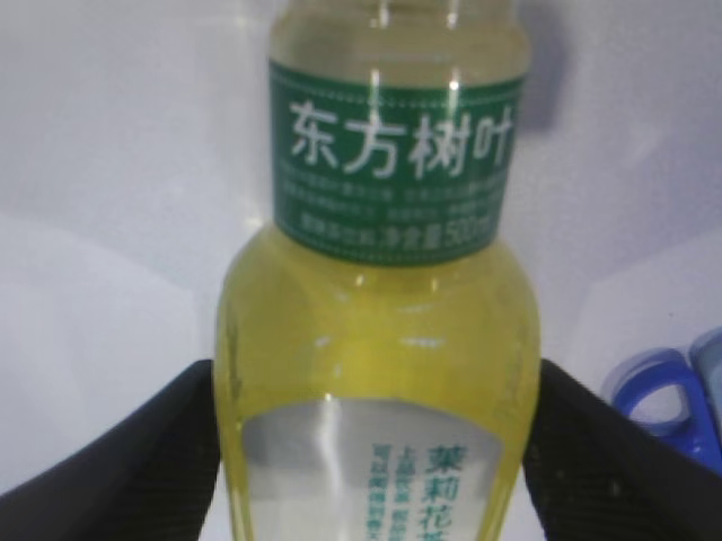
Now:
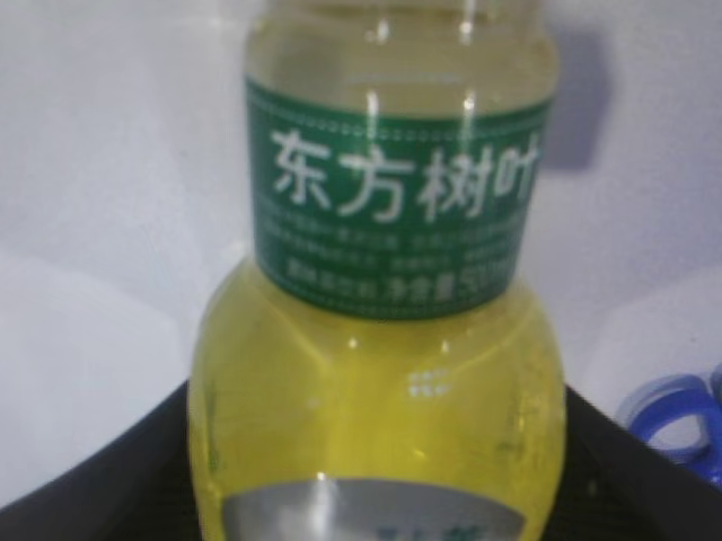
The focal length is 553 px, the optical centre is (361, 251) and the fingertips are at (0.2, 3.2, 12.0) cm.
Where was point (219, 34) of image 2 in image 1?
[245, 32]
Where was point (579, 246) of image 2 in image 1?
[558, 223]
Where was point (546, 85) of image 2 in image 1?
[518, 66]
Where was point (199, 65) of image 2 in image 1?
[226, 59]
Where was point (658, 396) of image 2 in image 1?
[639, 370]
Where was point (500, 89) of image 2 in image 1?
[478, 67]
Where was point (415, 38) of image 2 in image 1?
[410, 25]
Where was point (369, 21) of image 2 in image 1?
[372, 10]
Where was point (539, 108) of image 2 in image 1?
[512, 84]
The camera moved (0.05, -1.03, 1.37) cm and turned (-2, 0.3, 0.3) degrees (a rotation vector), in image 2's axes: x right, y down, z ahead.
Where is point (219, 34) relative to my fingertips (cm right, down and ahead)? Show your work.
In image 1: (245, 32)
Lens distortion: small
Corrected for the turn = (245, 32) rotated by (2, -0.3, -0.3) degrees = (239, 10)
Disparity in y = 10 - 34 = -24 px
Pixels from centre = 10 - 251 = -241 px
Depth = (focal length · move down - pixels from centre · move ahead) / disparity = (553 · (-1.03) - (-241) · 1.37) / (-24) = (-569.59 - (-330.17)) / (-24) = -239.42 / (-24) = 10.0 cm
Right of the camera = (x - centre x) · depth / focal length = (219 - 361) · 10.0 / 553 = -2.6 cm
Down from the camera = (y - centre y) · depth / focal length = (34 - 251) · 10.0 / 553 = -3.9 cm
From the fingertips = (right, down, depth) - fingertips = (-2.6, -3.9, 10.0) - (0.2, 3.2, 12.0) = (-2.8, -7.1, -2.0) cm
Is that point where the fingertips would close? no
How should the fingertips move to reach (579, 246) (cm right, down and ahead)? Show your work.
In image 1: (558, 223)
Lens distortion: small
Corrected for the turn = (558, 223) rotated by (2, -0.3, -0.3) degrees = (555, 203)
Disparity in y = 203 - 246 = -43 px
Pixels from centre = 203 - 251 = -48 px
Depth = (focal length · move down - pixels from centre · move ahead) / disparity = (553 · (-1.03) - (-48) · 1.37) / (-43) = (-569.59 - (-65.76)) / (-43) = -503.83 / (-43) = 11.7 cm
Right of the camera = (x - centre x) · depth / focal length = (579 - 361) · 11.7 / 553 = 4.6 cm
Down from the camera = (y - centre y) · depth / focal length = (246 - 251) · 11.7 / 553 = -0.1 cm
From the fingertips = (right, down, depth) - fingertips = (4.6, -0.1, 11.7) - (0.2, 3.2, 12.0) = (4.4, -3.3, -0.3) cm
Is that point where the fingertips would close? no
